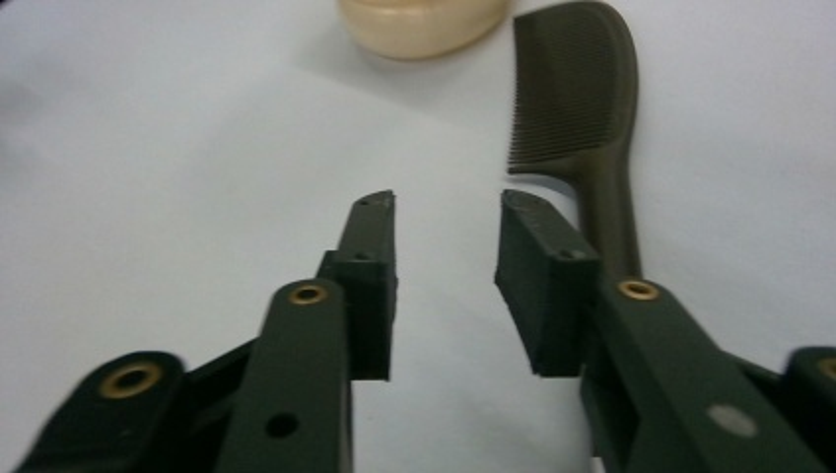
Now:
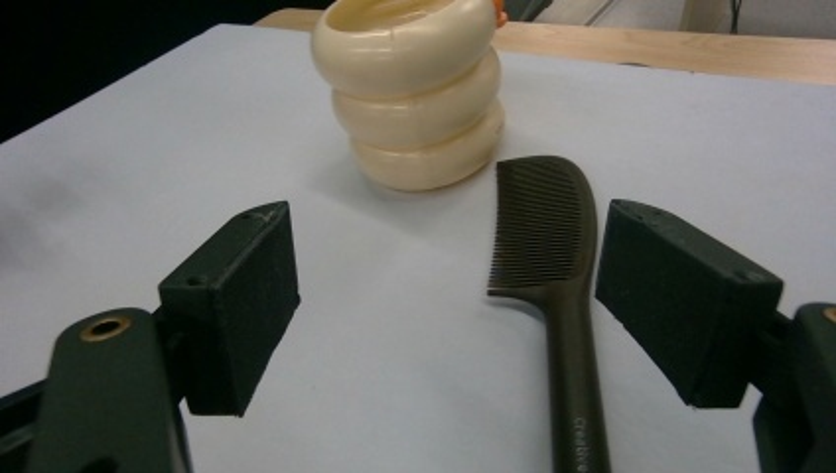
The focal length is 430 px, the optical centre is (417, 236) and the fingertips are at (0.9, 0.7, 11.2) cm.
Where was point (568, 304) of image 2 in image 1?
[603, 173]
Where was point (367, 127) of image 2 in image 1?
out of view
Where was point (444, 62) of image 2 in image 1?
out of view
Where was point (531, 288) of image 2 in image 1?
[558, 161]
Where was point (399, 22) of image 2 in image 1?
out of view
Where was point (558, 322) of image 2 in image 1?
[592, 194]
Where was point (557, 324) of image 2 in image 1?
[589, 196]
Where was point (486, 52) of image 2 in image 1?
out of view
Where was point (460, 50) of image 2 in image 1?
out of view
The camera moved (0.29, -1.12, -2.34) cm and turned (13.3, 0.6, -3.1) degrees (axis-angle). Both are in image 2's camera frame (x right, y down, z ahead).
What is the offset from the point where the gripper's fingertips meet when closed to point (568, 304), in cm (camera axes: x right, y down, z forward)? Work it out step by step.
In image 1: (603, 173)
Lens distortion: small
With the camera's turn undone = (603, 173) rotated by (-13.3, -0.6, 3.1) degrees = (597, 283)
Parallax in x = 597 - 568 = 29 px
Pixels from centre = 597 - 417 = 180 px
Depth = (focal length × move right - pixels from centre × move ahead) / parallax = (430 × 0.29 - 180 × (-2.34)) / 29 = (124.7 - (-421.2)) / 29 = 545.9 / 29 = 18.8 cm
Right of the camera = (x - centre x) × depth / focal length = (568 - 417) × 18.8 / 430 = 6.6 cm
Down from the camera = (y - centre y) × depth / focal length = (304 - 236) × 18.8 / 430 = 3.0 cm
From the fingertips = (right, down, depth) - fingertips = (6.6, 3.0, 18.8) - (0.9, 0.7, 11.2) = (5.7, 2.3, 7.6) cm
Between the fingers? no
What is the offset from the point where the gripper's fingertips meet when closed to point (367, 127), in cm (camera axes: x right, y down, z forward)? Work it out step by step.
In image 1: out of view, so can't triangulate
Estimated depth ≈ 24.0 cm
Right of the camera = (x - centre x) × depth / focal length = (367 - 417) × 24.0 / 430 = -2.8 cm
Down from the camera = (y - centre y) × depth / focal length = (127 - 236) × 24.0 / 430 = -6.1 cm
From the fingertips = (right, down, depth) - fingertips = (-2.8, -6.1, 24.0) - (0.9, 0.7, 11.2) = (-3.7, -6.8, 12.8) cm
Between the fingers? no
